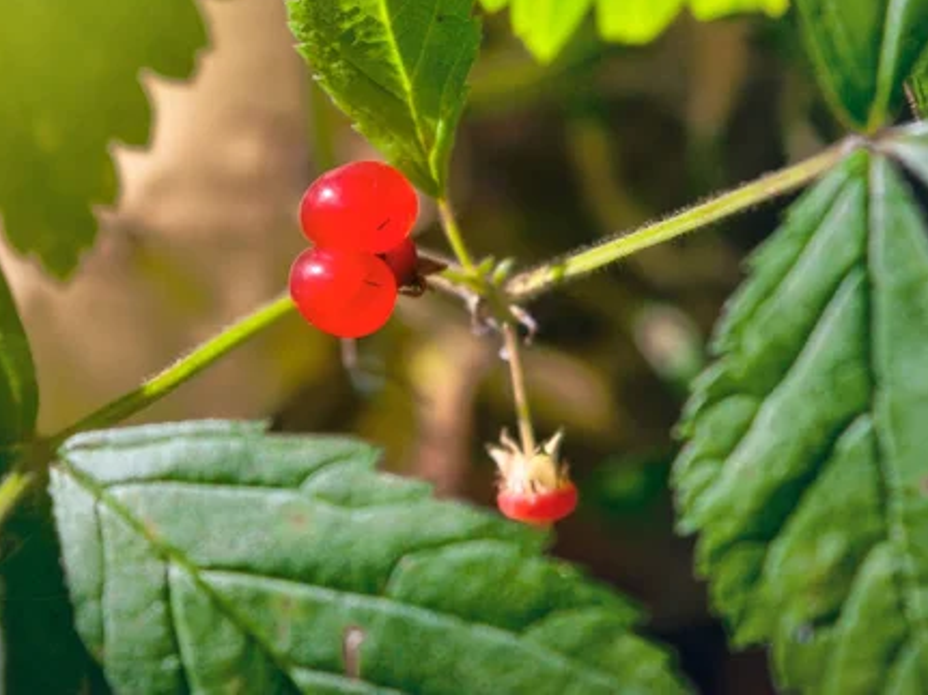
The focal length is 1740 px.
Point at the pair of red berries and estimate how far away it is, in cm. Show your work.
Pixel: (356, 248)
Opposite edges: (336, 334), (375, 162)
Span in the image = sqrt((375 - 336)^2 + (334 - 162)^2) = 176 px
Physical span ≈ 1.3 cm
Depth = focal length * physical span / span in the image = 1740 * 1.3 / 176 = 12.9 cm
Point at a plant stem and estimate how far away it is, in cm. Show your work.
Pixel: (675, 224)
Opposite edges: (511, 293), (855, 143)
Span in the image = sqrt((855 - 511)^2 + (293 - 143)^2) = 375 px
Physical span ≈ 2.8 cm
Depth = focal length * physical span / span in the image = 1740 * 2.8 / 375 = 13.0 cm
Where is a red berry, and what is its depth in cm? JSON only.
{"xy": [360, 207], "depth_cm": 13.0}
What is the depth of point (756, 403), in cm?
12.2
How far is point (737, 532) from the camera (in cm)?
12.1
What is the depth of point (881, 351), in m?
0.119
